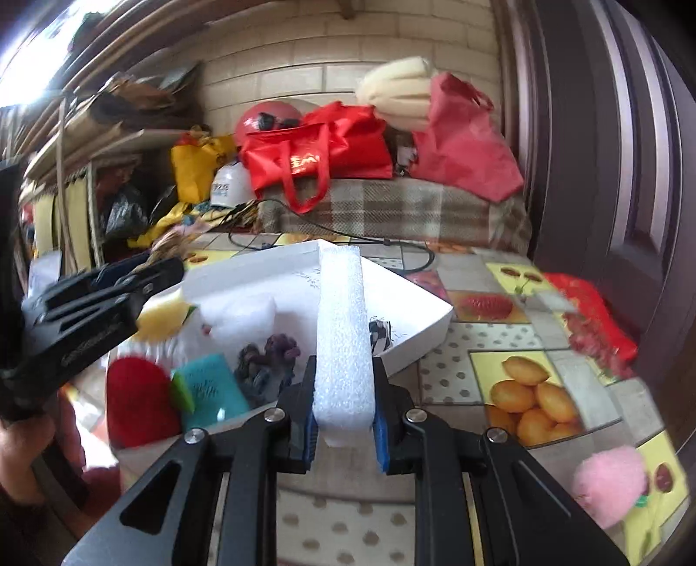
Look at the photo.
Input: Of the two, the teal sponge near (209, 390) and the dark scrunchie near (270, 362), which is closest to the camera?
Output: the teal sponge
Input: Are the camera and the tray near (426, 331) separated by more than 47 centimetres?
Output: no
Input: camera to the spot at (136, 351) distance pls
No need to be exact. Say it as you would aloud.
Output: seventeen centimetres
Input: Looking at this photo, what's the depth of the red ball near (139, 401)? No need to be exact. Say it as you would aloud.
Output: eleven centimetres
